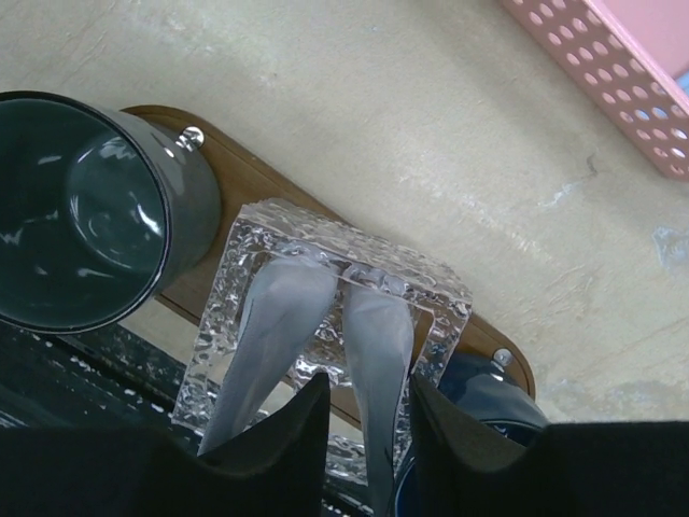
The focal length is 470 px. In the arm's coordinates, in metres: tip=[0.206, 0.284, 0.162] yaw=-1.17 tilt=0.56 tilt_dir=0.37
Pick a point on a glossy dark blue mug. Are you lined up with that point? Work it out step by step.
Glossy dark blue mug: at (66, 199)
Where the gripper would land: (365, 279)
Offset right in the picture ≈ -0.154 m
Offset up in the picture ≈ 0.053 m
Picture right, in the arm's axes = (cos(yaw), sin(yaw)) = (cos(-1.17), sin(-1.17)) = (0.390, -0.921)
Picture up, in the arm's axes = (-sin(yaw), cos(yaw)) = (0.921, 0.390)
Move = offset right × picture right + offset up × picture up = -0.154 × (0.390, -0.921) + 0.053 × (0.921, 0.390) = (-0.011, 0.163) m
Target = tip + move = (0.206, 0.284) + (-0.011, 0.163) = (0.195, 0.447) m
Length of the move = √((-0.011)² + 0.163²) = 0.163 m
Lined up (within 0.02 m)? 0.163 ≥ 0.02, so no
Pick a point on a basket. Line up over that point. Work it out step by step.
Basket: at (624, 43)
Where the gripper would land: (365, 279)
Offset right in the picture ≈ 0.110 m
Offset up in the picture ≈ 0.118 m
Picture right, in the arm's axes = (cos(yaw), sin(yaw)) = (cos(-1.17), sin(-1.17)) = (0.390, -0.921)
Picture up, in the arm's axes = (-sin(yaw), cos(yaw)) = (0.921, 0.390)
Move = offset right × picture right + offset up × picture up = 0.110 × (0.390, -0.921) + 0.118 × (0.921, 0.390) = (0.152, -0.055) m
Target = tip + move = (0.206, 0.284) + (0.152, -0.055) = (0.358, 0.229) m
Length of the move = √(0.152² + (-0.055)²) = 0.162 m
Already lined up (within 0.02 m)? 0.162 ≥ 0.02, so no
